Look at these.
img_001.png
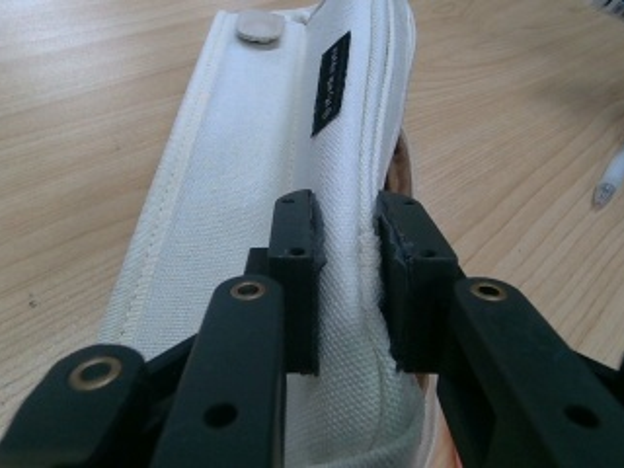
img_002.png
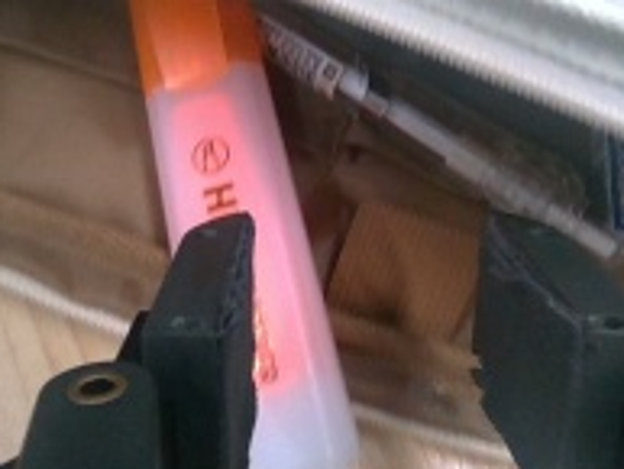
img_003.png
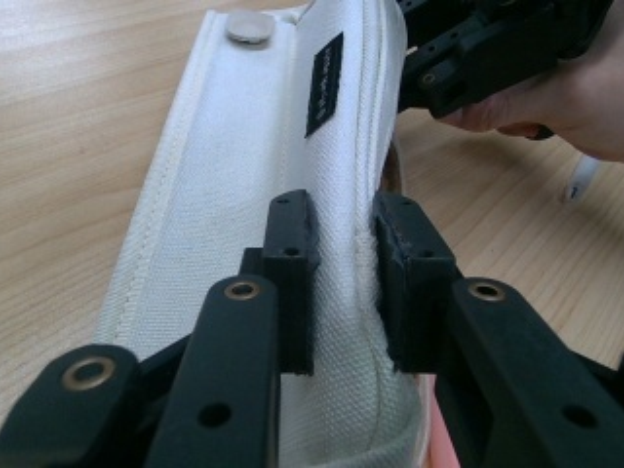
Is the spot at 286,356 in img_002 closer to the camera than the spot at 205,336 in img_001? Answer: No.
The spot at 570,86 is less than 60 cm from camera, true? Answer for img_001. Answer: Yes.
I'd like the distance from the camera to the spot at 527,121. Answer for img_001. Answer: Around 28.5 cm.
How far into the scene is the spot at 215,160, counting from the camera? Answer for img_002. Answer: Around 11.5 cm.
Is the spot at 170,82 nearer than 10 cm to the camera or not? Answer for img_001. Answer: No.
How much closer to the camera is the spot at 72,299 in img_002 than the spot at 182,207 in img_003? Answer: 4.4 cm.
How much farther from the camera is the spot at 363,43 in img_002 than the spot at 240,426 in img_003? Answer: 8.7 cm.
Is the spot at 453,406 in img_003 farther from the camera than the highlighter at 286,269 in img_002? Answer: No.
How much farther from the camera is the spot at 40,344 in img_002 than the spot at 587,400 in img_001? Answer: 9.1 cm.
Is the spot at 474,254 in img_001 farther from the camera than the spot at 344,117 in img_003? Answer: Yes.
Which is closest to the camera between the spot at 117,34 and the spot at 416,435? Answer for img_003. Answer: The spot at 416,435.
